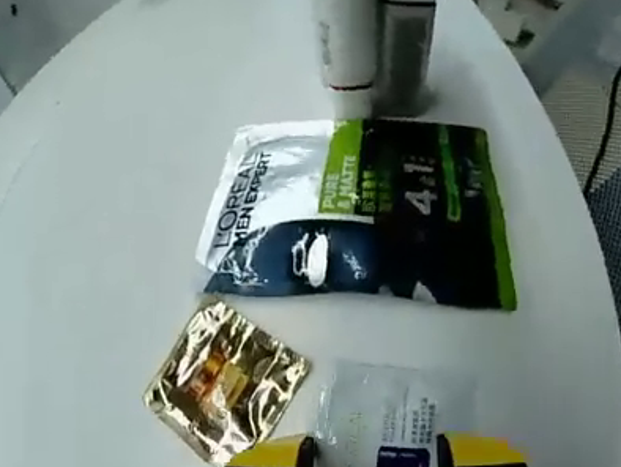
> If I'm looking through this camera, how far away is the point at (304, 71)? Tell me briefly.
In this image, the depth of the point at (304, 71) is roughly 0.252 metres.
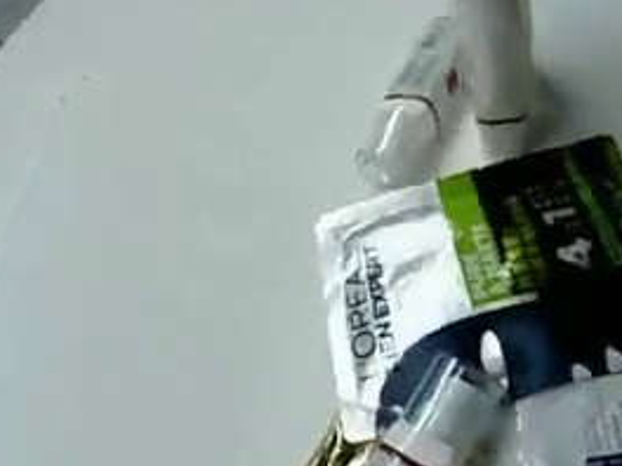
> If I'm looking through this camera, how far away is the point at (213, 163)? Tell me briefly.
In this image, the depth of the point at (213, 163) is roughly 0.322 metres.
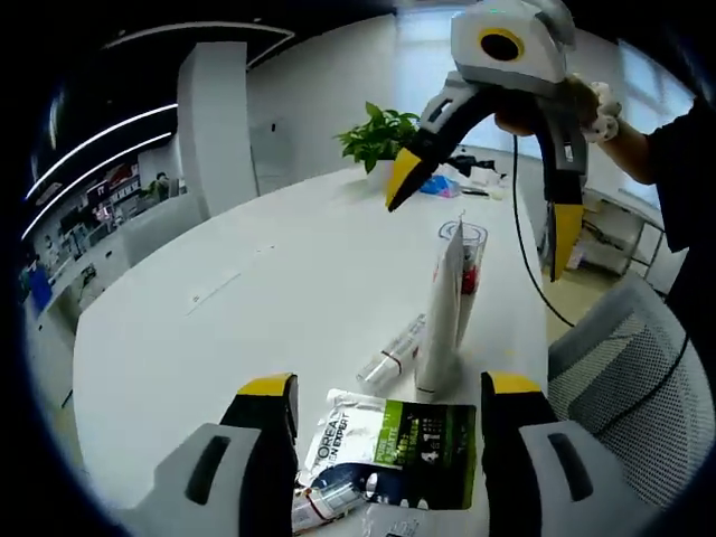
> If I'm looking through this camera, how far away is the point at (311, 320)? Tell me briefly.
In this image, the depth of the point at (311, 320) is roughly 0.332 metres.
